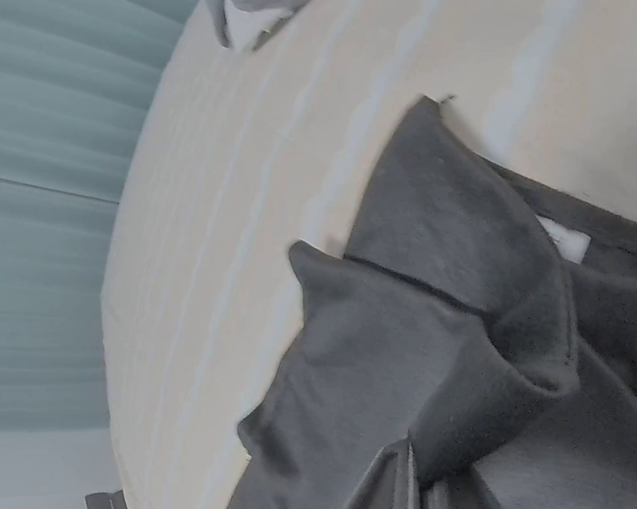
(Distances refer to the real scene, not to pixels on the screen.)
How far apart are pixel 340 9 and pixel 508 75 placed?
0.165 metres

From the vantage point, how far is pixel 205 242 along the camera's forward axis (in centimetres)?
33.4

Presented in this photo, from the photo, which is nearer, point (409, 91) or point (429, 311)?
point (429, 311)

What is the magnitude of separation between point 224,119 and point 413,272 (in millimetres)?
312

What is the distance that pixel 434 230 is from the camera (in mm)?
120

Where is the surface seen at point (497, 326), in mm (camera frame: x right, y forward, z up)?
(56, 95, -23)

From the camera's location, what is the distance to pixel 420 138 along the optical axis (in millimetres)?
133

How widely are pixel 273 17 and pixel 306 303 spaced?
10.53 inches

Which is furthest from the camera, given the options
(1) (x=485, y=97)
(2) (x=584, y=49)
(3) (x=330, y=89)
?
(3) (x=330, y=89)

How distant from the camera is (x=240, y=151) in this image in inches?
11.82

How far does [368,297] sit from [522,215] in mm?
70

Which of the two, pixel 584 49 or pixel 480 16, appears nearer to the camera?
pixel 584 49

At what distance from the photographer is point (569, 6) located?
3.61 inches

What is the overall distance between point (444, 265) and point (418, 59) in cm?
11.0

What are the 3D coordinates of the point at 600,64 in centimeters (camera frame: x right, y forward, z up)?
(9.5, 8.2, 7.1)

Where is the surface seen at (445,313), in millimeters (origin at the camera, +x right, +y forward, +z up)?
(43, 110, -21)

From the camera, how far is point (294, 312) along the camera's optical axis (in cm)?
19.5

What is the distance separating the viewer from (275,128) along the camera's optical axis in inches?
10.04

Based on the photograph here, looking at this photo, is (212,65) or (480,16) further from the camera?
(212,65)

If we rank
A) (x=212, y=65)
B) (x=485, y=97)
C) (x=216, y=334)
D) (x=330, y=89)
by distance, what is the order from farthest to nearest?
1. (x=212, y=65)
2. (x=216, y=334)
3. (x=330, y=89)
4. (x=485, y=97)

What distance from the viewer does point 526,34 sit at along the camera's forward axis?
0.351ft

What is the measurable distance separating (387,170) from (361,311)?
6.3 cm

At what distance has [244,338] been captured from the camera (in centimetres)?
24.4
